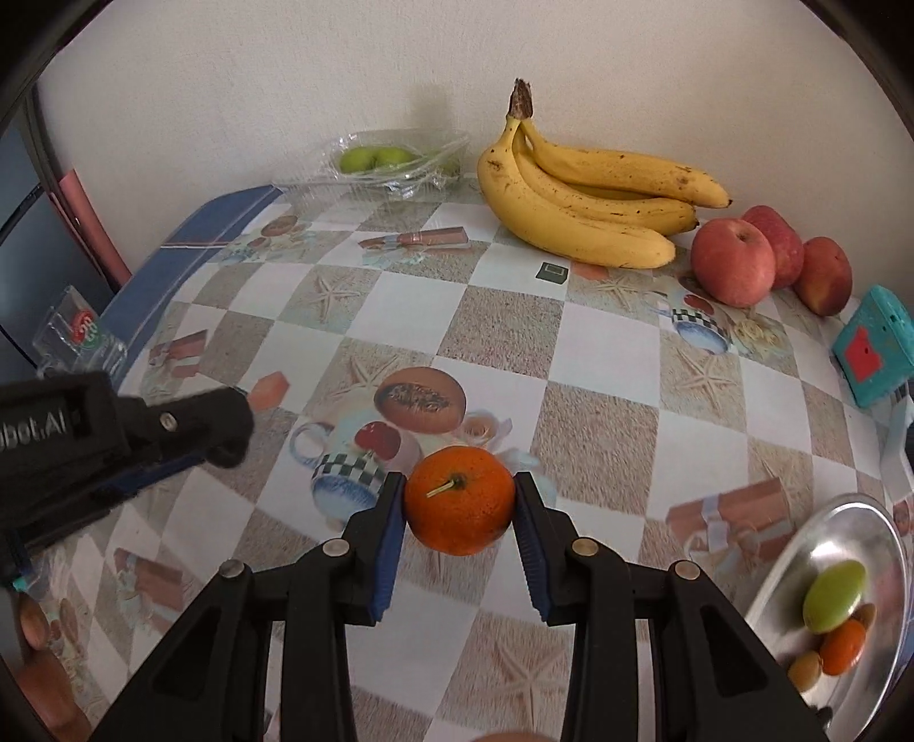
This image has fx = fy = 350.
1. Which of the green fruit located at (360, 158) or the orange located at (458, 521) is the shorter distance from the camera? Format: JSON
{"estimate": "orange"}
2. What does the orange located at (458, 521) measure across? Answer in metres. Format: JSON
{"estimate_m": 0.035}
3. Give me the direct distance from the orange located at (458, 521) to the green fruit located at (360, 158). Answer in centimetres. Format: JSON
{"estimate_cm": 39.2}
